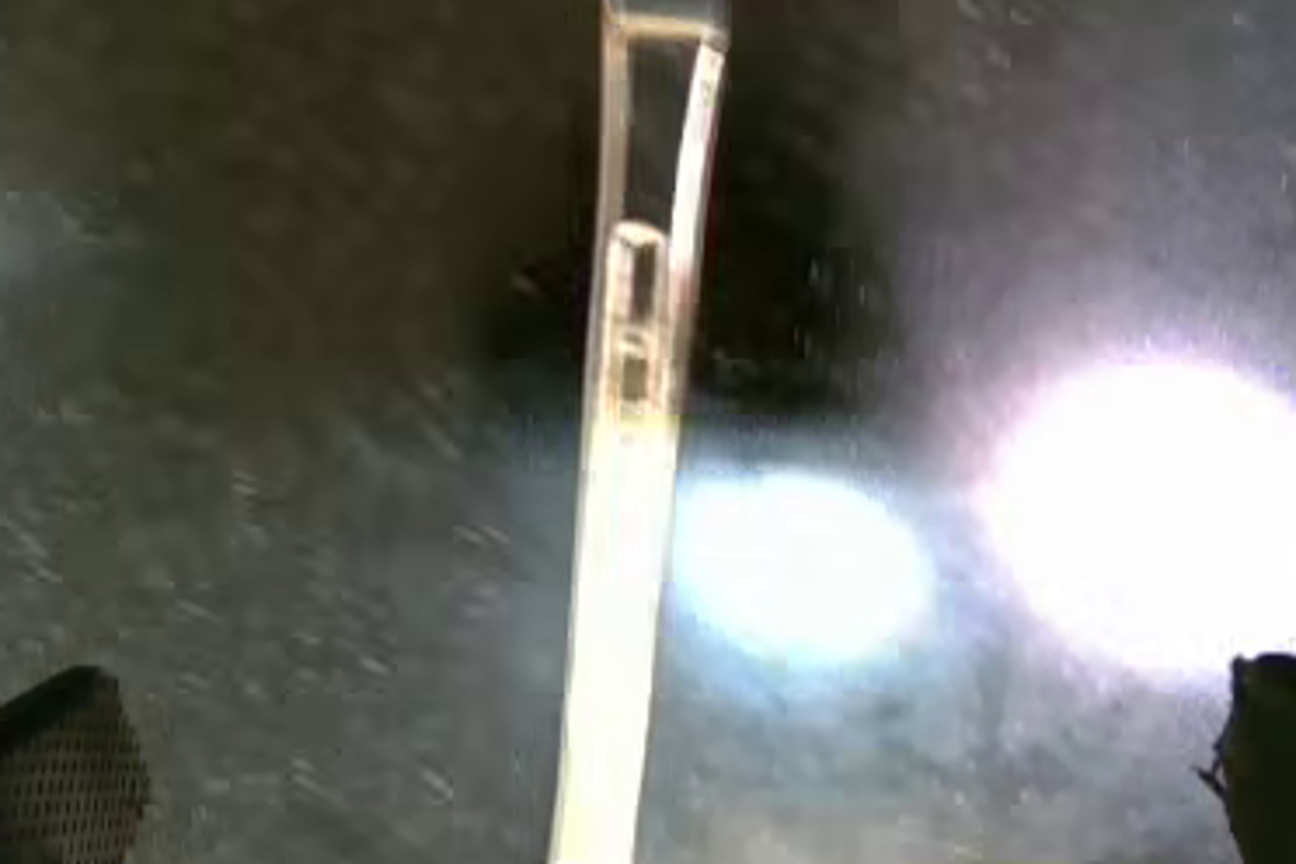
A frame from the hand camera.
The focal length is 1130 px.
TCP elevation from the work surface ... 67 millimetres
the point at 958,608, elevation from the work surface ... 0 millimetres
